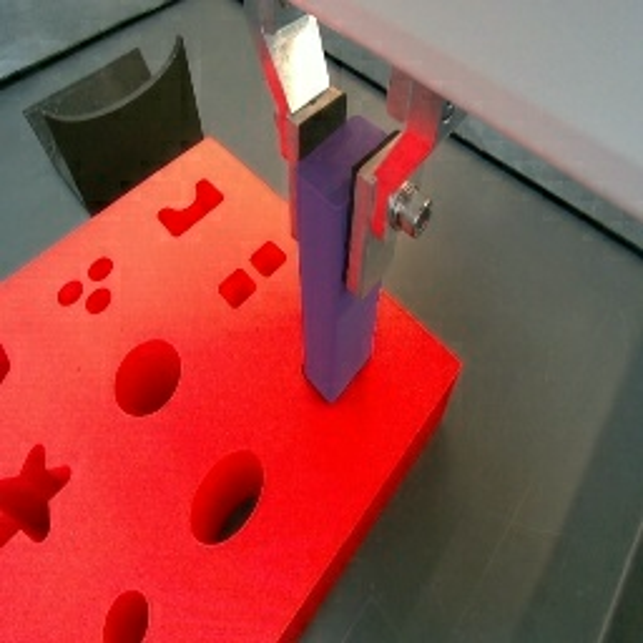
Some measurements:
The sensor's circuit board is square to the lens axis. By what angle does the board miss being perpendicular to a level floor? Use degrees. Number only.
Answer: 53
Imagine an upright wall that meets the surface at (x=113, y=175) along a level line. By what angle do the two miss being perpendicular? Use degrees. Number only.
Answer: 89
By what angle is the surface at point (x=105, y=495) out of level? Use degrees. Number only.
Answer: 1
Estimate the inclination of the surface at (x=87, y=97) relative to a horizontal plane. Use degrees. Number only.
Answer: 45
